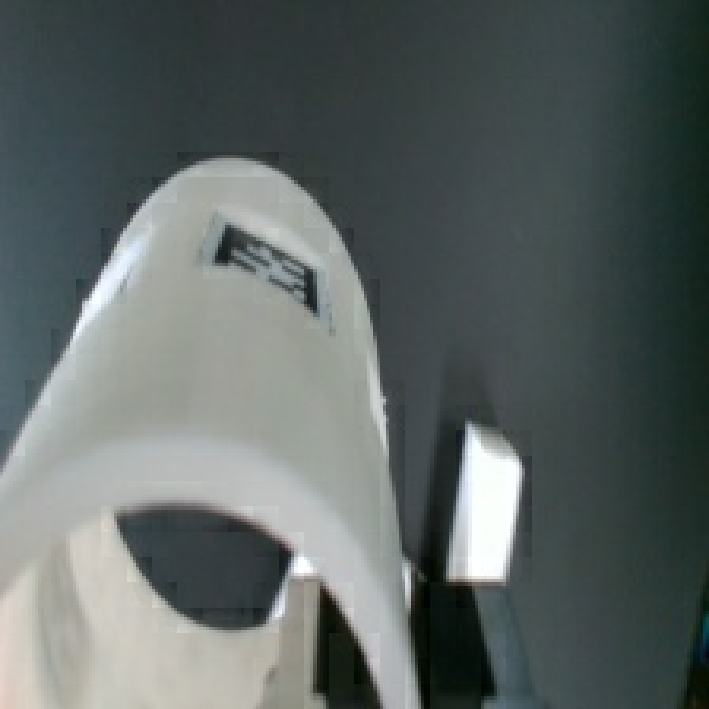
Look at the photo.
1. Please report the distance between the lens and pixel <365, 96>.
26.8 centimetres
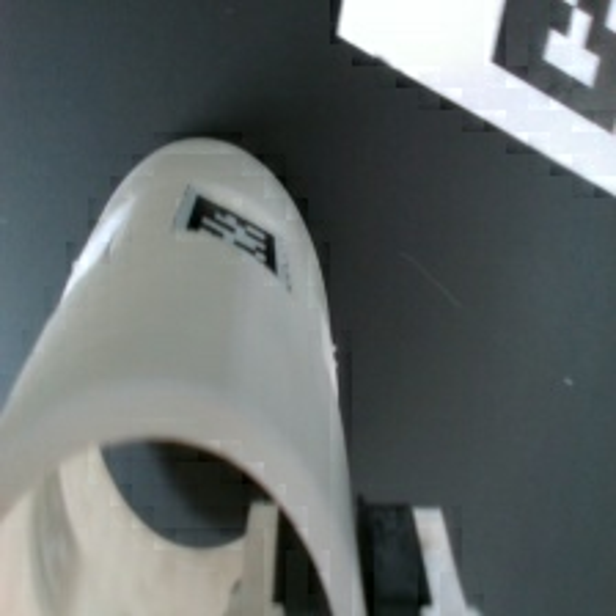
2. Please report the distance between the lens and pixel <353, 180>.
15.7 centimetres
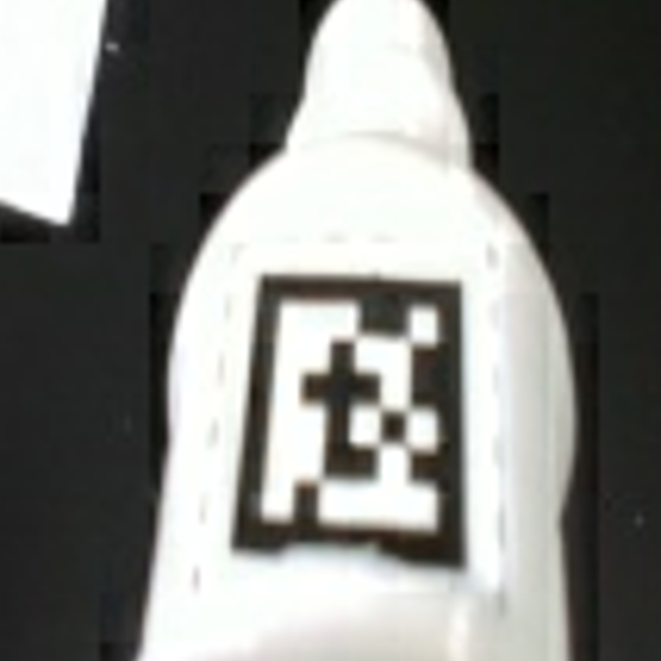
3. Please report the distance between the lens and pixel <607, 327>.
26.4 centimetres
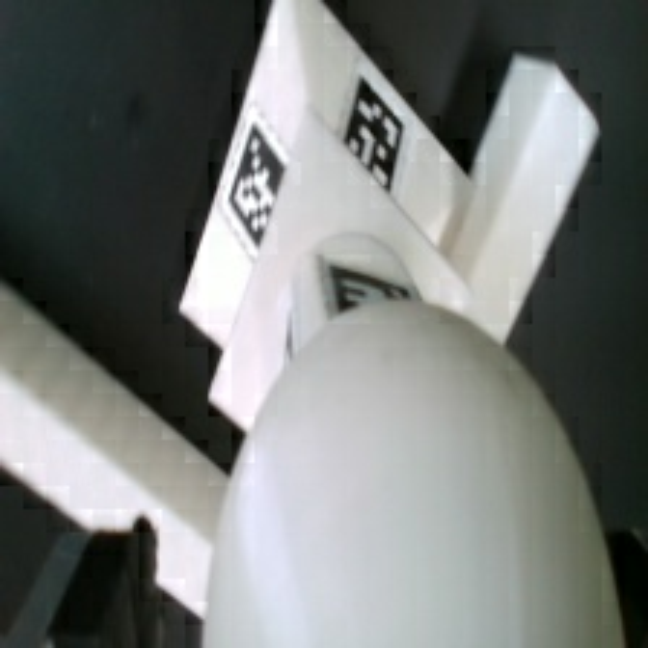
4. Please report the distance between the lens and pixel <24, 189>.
17.6 centimetres
